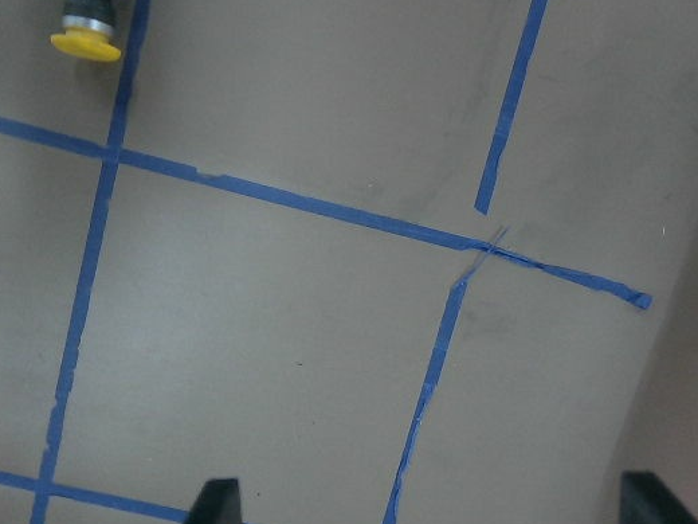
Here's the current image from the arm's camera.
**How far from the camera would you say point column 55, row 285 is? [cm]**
42.2

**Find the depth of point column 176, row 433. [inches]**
17.3

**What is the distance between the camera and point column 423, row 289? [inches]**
16.7

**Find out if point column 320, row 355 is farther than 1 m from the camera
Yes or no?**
no

